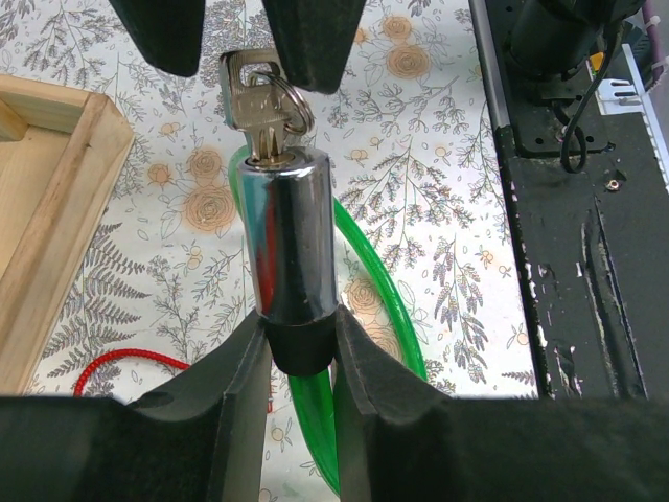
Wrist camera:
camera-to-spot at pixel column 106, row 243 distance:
34.7 cm
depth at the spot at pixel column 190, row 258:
34.3 cm
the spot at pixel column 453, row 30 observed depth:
42.2 cm
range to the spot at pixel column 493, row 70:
40.3 cm
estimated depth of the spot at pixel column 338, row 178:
36.8 cm
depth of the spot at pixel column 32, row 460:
3.0 cm
